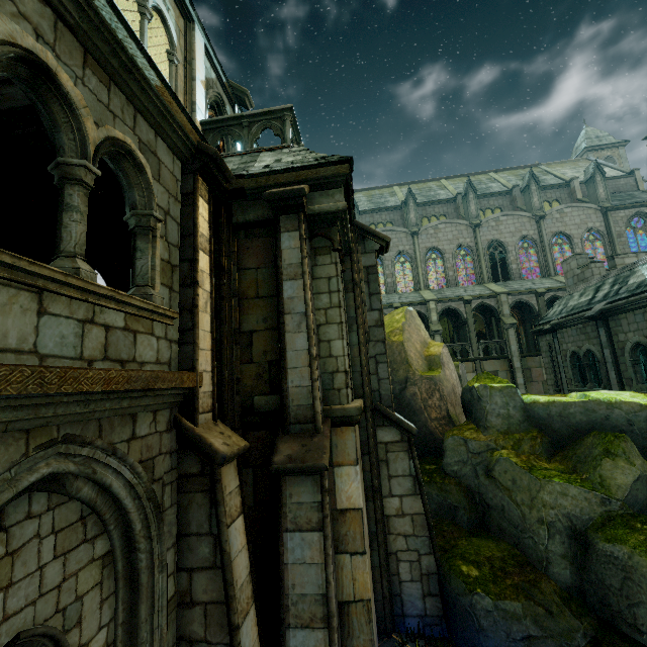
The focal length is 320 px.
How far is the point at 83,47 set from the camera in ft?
10.2

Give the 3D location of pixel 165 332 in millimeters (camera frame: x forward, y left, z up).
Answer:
(4070, 1991, -108)

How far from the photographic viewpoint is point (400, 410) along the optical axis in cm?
984

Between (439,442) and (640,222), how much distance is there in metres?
39.8

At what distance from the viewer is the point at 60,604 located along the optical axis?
8.92 feet

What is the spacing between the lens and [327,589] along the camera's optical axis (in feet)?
13.6

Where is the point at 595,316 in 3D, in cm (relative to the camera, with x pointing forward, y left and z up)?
(1359, -1145, 28)

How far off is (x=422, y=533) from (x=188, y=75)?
11.4 meters

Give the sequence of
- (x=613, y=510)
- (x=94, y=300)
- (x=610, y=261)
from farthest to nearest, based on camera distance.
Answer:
(x=610, y=261), (x=613, y=510), (x=94, y=300)

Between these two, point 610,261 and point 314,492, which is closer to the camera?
point 314,492

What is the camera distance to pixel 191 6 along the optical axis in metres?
7.89

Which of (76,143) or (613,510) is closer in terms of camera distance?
(76,143)

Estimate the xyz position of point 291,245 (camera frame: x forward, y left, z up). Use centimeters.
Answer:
(554, 55, 134)

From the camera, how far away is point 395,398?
998 cm

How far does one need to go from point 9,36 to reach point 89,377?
2.68 metres

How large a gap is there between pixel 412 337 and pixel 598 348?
9.43 meters

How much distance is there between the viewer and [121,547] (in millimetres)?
3355

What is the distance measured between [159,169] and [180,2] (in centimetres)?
651

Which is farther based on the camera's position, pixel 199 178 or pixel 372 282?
pixel 372 282

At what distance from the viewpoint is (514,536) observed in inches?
247

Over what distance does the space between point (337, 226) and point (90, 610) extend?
5.80 metres

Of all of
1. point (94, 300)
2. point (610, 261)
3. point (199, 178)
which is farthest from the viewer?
point (610, 261)

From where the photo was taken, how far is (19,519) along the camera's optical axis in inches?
97.9
